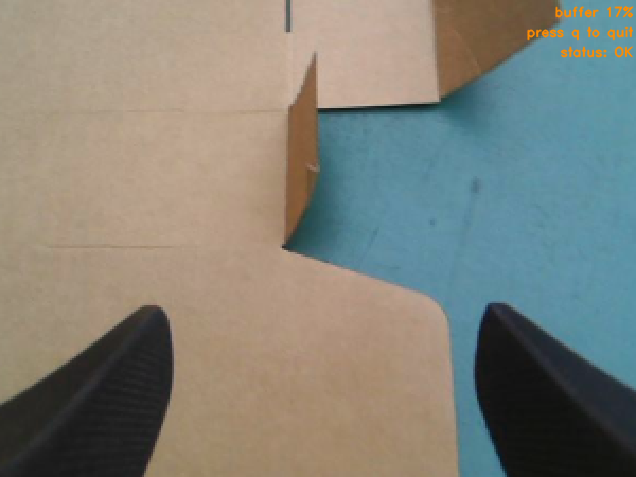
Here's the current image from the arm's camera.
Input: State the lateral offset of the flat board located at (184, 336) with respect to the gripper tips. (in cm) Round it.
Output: Left: 8 centimeters.
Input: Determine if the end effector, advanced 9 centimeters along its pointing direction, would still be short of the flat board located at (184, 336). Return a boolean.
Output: True
